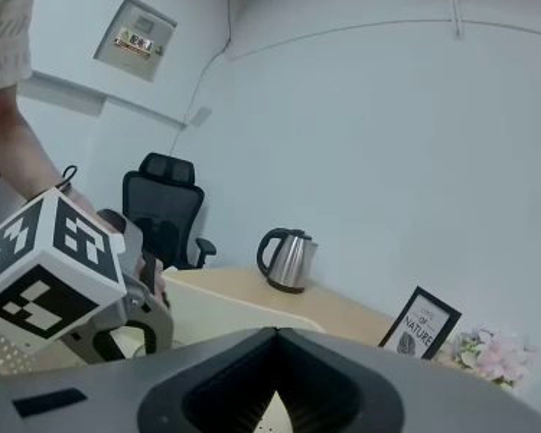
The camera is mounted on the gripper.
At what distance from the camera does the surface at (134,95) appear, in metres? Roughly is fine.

1.29 m

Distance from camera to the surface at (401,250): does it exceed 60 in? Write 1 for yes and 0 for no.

0

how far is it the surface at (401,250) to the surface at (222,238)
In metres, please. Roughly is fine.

0.99 m

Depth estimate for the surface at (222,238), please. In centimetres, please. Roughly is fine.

133 cm

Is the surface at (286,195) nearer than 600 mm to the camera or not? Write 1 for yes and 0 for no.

0

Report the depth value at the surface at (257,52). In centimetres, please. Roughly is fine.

135 cm

